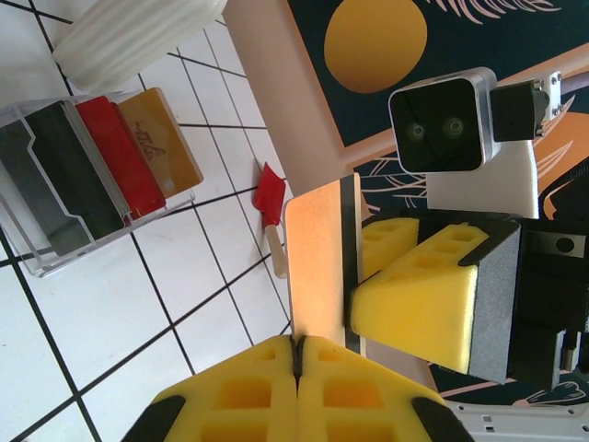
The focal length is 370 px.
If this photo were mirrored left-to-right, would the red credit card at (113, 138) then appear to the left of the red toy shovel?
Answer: No.
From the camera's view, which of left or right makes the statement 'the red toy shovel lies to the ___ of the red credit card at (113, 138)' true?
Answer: Right.
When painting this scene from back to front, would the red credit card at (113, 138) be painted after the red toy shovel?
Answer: Yes.
